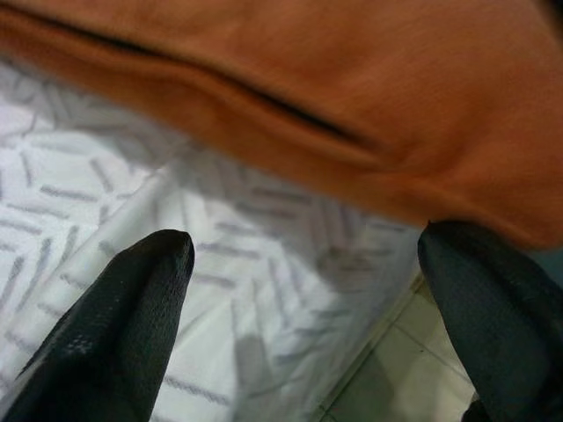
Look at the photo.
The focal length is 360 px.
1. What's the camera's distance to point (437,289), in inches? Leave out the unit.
3.7
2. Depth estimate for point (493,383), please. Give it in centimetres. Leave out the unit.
7.0
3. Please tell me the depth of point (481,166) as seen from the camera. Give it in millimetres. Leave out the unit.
95
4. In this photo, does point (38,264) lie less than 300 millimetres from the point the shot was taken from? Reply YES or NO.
YES
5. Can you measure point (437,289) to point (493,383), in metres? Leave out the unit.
0.027
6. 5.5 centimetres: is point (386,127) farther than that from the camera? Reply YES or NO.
YES
